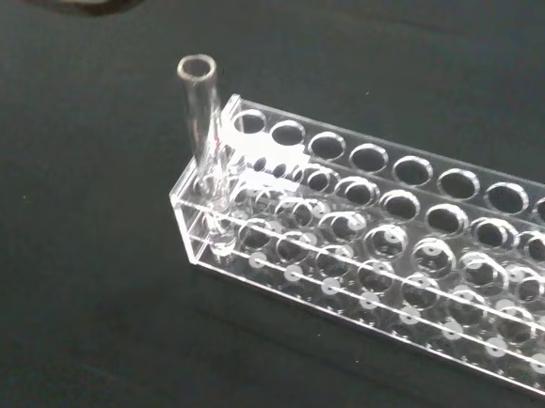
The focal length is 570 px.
[request] width of the tube located at (197, 70)?
[reply] About 0.016 meters, judging by the image.
[request] What's the camera's distance to the tube located at (197, 70)?
[reply] That's 0.250 meters.
